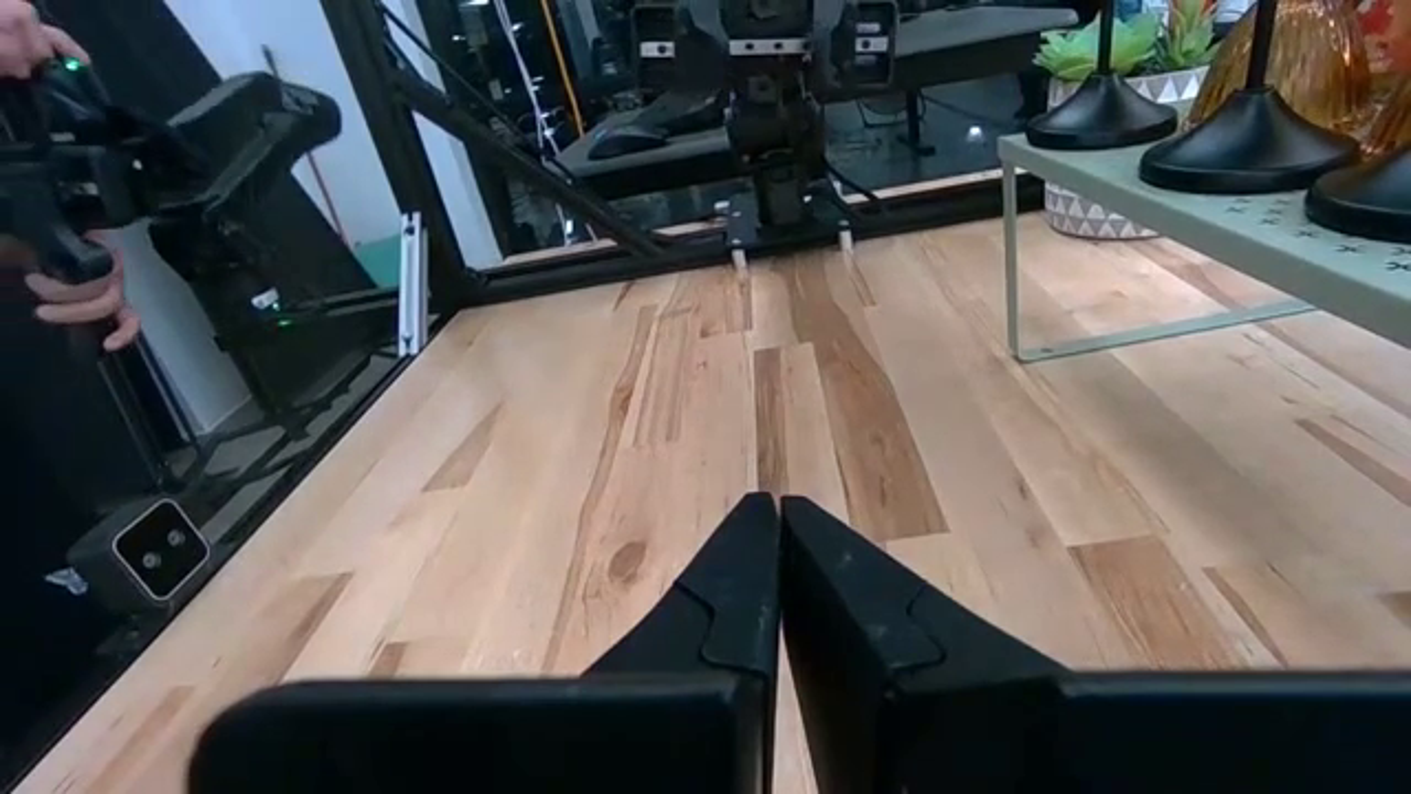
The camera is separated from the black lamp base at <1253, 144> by 10.1 inches.
